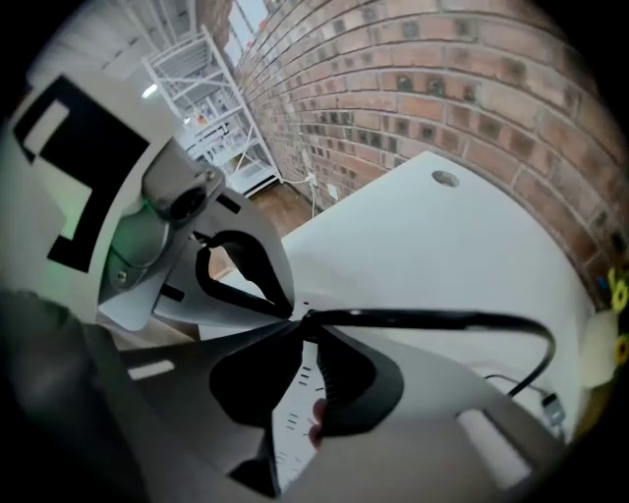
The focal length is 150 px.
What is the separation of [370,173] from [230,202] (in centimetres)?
58.0

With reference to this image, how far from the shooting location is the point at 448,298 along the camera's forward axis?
12.6cm

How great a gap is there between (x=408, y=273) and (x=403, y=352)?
0.283 ft

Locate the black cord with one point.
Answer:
[424, 319]

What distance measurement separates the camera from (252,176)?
5.950ft

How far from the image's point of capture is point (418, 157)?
0.882 ft

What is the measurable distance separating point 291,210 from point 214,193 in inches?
57.12

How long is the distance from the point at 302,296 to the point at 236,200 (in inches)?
5.04

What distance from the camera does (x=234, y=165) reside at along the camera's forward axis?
203.9 cm

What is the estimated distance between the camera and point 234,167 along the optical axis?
6.697 ft

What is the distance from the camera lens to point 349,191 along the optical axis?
28.50 inches

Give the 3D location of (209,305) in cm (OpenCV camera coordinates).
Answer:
(-6.6, 3.5, 8.0)

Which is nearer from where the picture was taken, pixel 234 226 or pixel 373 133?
pixel 234 226

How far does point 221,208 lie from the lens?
82mm

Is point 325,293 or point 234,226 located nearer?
point 234,226

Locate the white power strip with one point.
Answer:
(291,417)

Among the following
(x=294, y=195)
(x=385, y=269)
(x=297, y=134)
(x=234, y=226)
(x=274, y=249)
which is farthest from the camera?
(x=294, y=195)

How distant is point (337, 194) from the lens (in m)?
0.855

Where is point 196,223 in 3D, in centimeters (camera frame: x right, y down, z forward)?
(-6.6, -1.5, 7.0)
